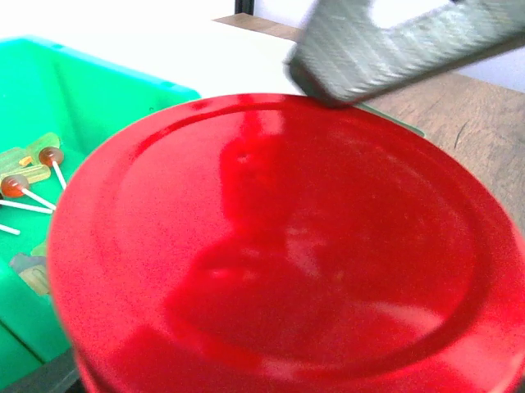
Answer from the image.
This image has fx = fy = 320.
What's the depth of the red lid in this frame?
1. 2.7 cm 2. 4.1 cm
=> 2
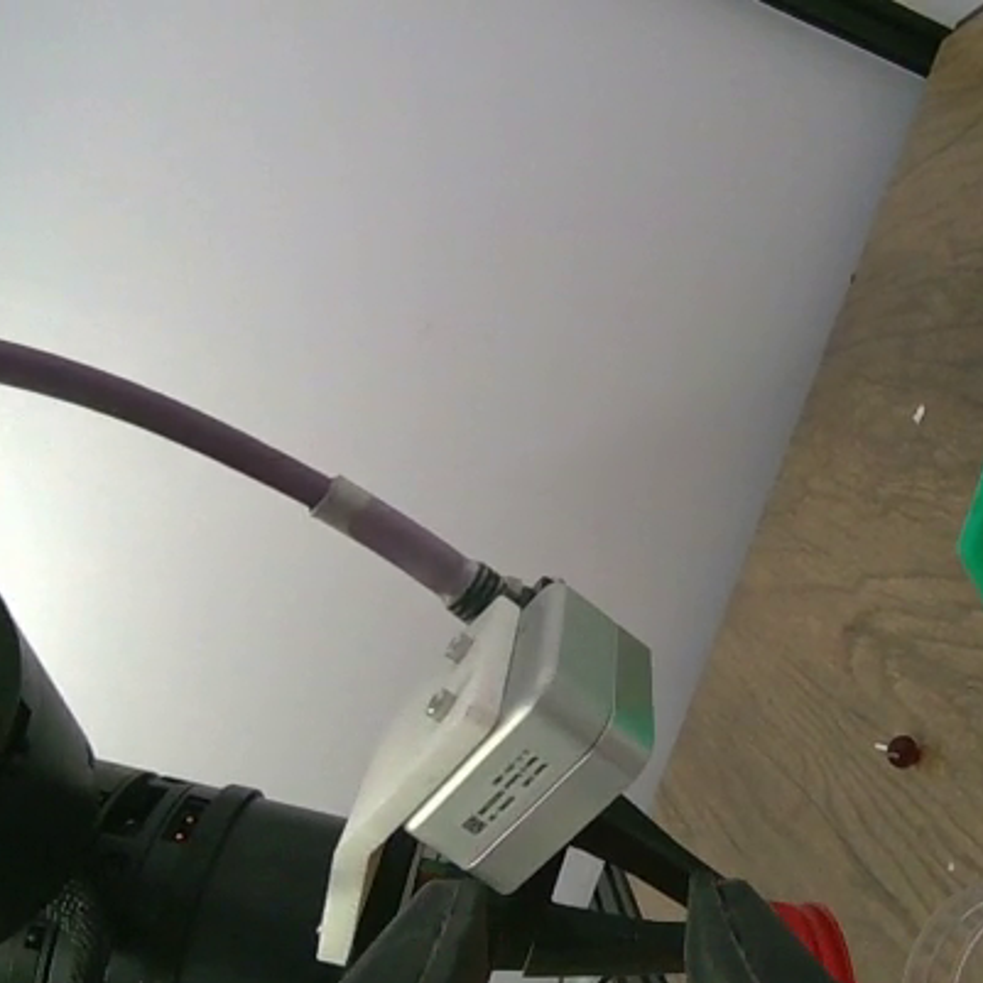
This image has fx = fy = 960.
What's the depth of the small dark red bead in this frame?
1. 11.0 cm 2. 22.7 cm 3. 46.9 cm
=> 3
